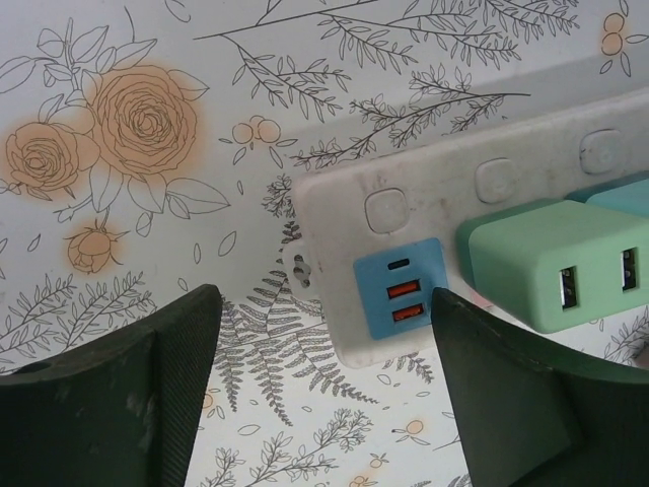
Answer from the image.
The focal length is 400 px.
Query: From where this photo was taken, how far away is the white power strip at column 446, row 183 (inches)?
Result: 5.6 inches.
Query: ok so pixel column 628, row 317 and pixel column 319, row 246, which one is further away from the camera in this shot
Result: Pixel column 628, row 317.
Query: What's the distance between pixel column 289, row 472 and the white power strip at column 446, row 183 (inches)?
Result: 6.3 inches.
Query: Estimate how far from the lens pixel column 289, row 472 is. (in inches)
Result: 7.9 inches.
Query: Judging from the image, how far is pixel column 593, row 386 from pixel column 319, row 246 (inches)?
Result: 3.8 inches.
